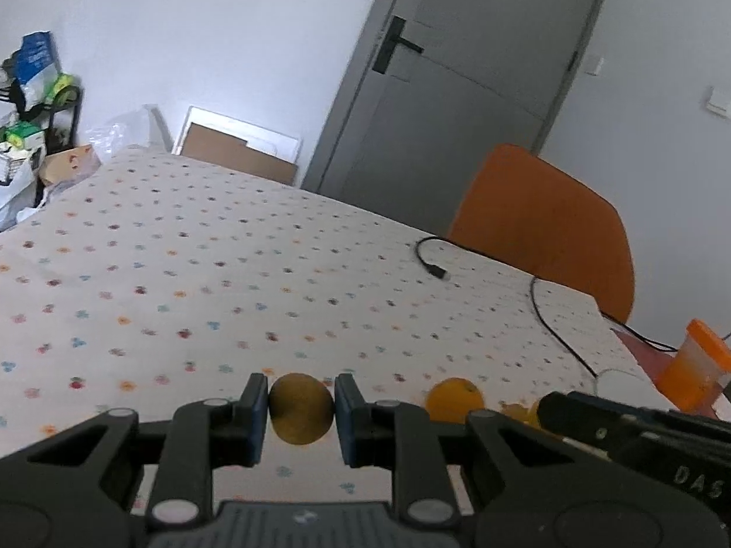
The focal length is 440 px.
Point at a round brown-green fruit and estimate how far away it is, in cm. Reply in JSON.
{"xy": [300, 401], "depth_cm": 13.3}
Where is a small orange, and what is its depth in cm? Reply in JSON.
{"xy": [453, 398], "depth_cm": 24.1}
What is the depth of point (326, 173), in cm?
171.2
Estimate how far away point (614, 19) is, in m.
1.189
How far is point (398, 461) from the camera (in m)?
0.077
